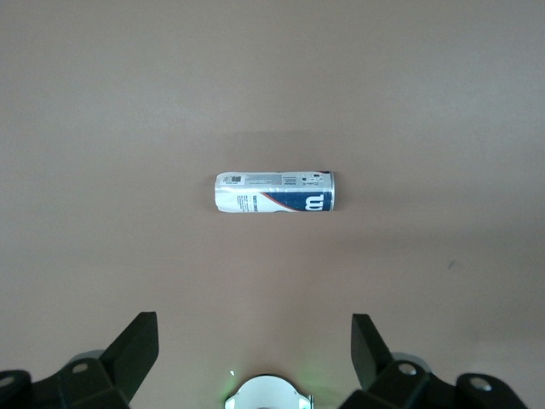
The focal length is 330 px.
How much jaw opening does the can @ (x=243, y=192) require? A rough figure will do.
3 inches

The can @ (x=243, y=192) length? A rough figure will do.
8 inches

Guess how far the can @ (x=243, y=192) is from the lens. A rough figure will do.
23 inches

